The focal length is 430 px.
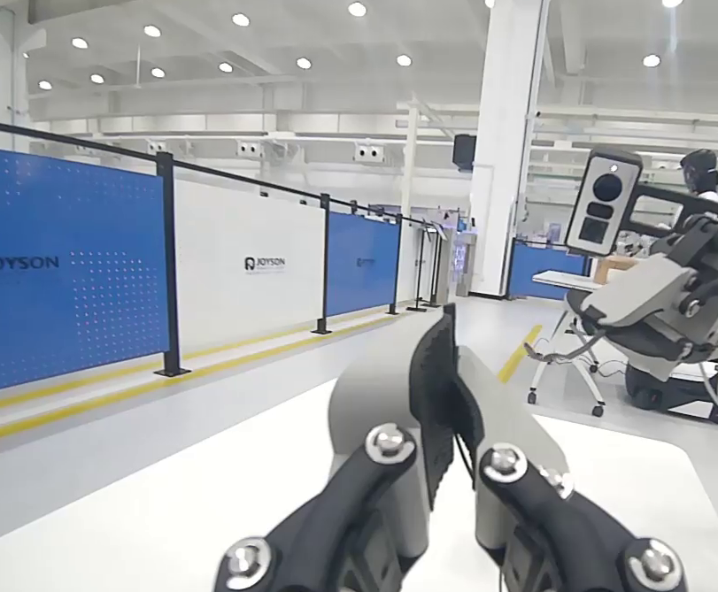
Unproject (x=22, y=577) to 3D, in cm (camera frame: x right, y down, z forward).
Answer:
(-24.3, 20.0, 31.4)

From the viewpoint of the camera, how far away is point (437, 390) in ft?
0.359

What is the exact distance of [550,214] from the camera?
5.574 meters

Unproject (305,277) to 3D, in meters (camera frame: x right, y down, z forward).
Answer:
(-0.395, -0.138, 3.418)

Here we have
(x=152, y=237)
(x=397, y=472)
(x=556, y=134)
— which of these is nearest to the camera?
(x=397, y=472)

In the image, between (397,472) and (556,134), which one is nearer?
(397,472)

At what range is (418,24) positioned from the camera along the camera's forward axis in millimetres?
5080

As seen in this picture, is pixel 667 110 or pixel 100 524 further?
pixel 667 110

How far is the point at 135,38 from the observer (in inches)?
233.64

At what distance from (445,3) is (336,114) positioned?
1.850 meters

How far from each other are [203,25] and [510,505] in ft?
22.203

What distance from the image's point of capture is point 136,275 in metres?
2.288

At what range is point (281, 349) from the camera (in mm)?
3066

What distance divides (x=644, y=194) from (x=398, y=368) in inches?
9.03

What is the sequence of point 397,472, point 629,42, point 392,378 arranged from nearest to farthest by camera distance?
point 397,472, point 392,378, point 629,42

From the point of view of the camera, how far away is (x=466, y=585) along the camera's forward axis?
29.6 centimetres

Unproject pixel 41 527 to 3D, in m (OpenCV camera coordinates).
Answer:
(-0.263, 0.190, 0.368)

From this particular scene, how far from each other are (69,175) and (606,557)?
2.374 metres

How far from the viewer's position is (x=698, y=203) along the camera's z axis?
21.9 cm

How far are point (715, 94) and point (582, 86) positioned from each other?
152.8cm

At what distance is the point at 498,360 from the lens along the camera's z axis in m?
2.949

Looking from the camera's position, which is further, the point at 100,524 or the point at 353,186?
the point at 353,186

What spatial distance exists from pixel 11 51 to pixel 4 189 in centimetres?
545.0
